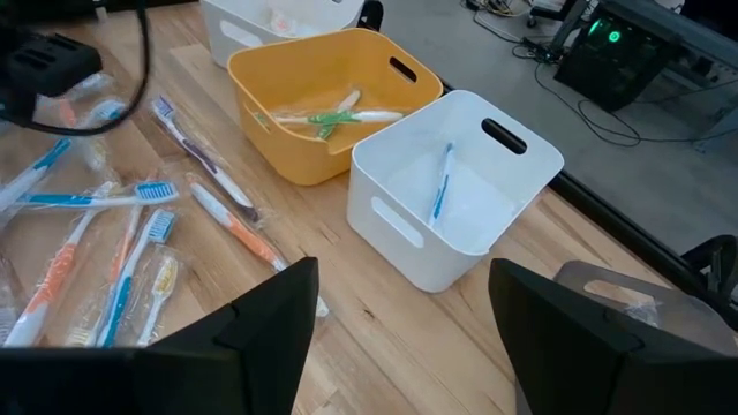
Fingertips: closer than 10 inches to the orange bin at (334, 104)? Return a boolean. False
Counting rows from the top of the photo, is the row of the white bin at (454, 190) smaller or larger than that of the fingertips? Smaller
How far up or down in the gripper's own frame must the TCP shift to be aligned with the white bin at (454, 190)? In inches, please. 3 inches down
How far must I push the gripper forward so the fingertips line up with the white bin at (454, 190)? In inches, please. 12 inches
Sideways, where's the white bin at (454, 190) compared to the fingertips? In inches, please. 3 inches to the right
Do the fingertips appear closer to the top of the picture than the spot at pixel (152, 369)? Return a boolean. True
